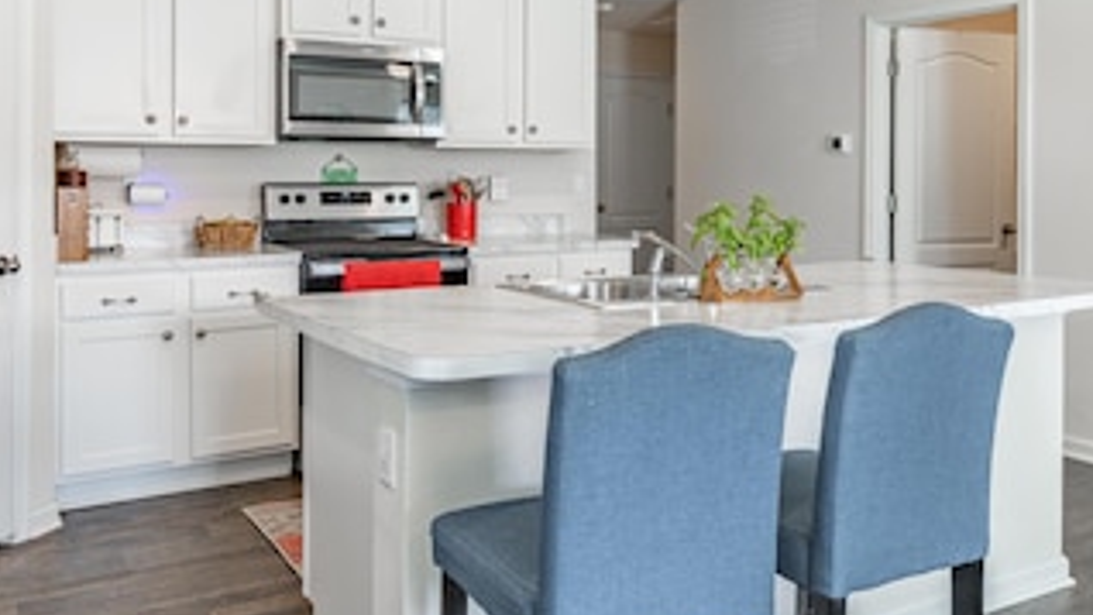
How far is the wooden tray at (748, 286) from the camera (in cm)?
252.4
